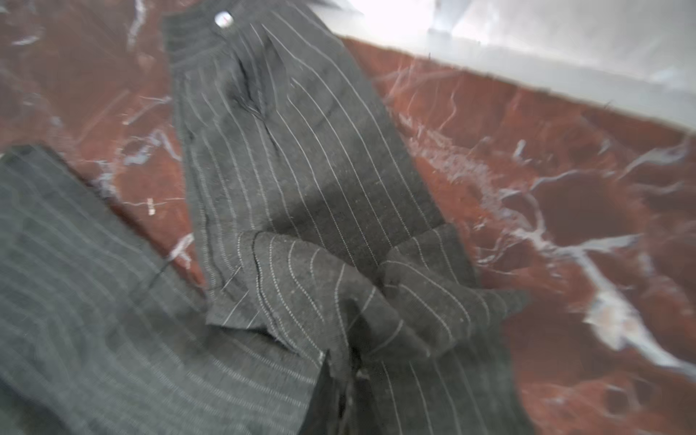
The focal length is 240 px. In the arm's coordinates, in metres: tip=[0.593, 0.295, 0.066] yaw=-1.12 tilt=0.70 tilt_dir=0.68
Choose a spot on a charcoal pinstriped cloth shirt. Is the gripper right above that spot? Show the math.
Charcoal pinstriped cloth shirt: at (339, 332)
Where the gripper would land: (351, 332)
Offset right in the image ~ 0.002 m
Offset up in the image ~ 0.010 m
Image right, in the arm's axes = (cos(yaw), sin(yaw)) = (cos(-1.12), sin(-1.12)) = (0.436, -0.900)
Image up, in the arm's axes = (-sin(yaw), cos(yaw)) = (0.900, 0.436)
Move = offset right * image right + offset up * image up = 0.002 * (0.436, -0.900) + 0.010 * (0.900, 0.436) = (0.010, 0.003) m
Target = tip + move = (0.593, 0.295) + (0.010, 0.003) = (0.603, 0.298) m
Length of the move = sqrt(0.010**2 + 0.003**2) = 0.010 m
Lined up (within 0.02 m)? 0.010 < 0.02, so yes
